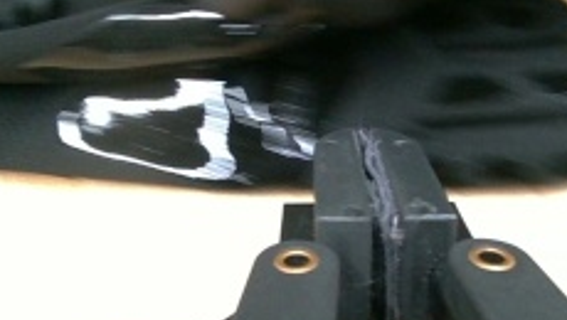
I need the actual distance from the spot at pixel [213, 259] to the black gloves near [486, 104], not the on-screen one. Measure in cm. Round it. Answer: I'd say 8 centimeters.
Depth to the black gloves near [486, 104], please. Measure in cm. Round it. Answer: 13 centimeters, roughly.
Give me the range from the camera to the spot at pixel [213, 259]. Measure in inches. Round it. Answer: Maybe 5 inches.
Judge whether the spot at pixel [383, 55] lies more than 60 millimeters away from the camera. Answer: yes
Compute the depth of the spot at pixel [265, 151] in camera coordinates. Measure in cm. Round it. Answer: About 14 centimeters from the camera.
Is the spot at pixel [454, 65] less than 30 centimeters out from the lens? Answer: yes
